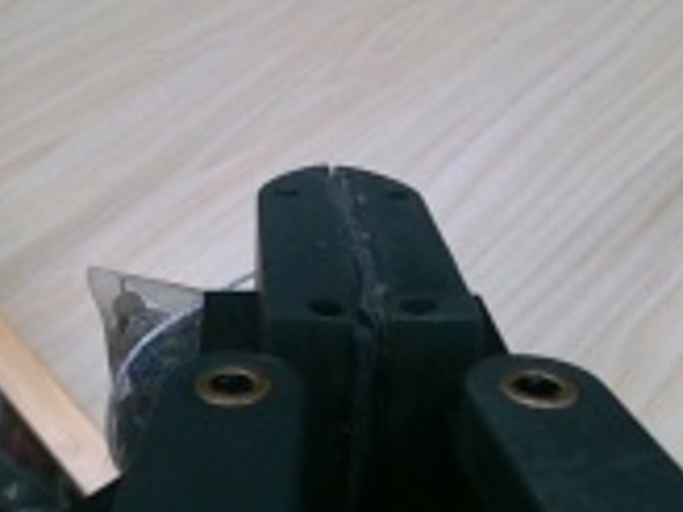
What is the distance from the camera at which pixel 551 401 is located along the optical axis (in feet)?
0.25

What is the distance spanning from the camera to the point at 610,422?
7.3 centimetres

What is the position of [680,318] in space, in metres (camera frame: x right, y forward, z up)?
(0.116, 0.327, -0.021)

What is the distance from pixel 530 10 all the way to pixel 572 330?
171 millimetres

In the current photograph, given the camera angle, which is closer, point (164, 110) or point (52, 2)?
point (164, 110)

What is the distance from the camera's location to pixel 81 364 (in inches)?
12.47

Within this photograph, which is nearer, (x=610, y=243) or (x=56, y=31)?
(x=610, y=243)

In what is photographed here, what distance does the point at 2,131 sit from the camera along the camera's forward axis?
0.38 metres

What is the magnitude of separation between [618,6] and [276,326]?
382 millimetres

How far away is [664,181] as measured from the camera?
0.36 m

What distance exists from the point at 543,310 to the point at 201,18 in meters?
0.21

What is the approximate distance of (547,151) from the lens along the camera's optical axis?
1.220ft

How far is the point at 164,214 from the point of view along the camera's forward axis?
1.165 feet

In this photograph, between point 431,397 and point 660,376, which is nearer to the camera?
point 431,397

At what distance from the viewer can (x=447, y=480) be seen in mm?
87

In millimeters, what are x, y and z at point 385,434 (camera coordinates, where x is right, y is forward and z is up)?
(4, 86, -17)

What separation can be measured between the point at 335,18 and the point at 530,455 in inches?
14.75

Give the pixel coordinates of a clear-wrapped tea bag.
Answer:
(143, 339)
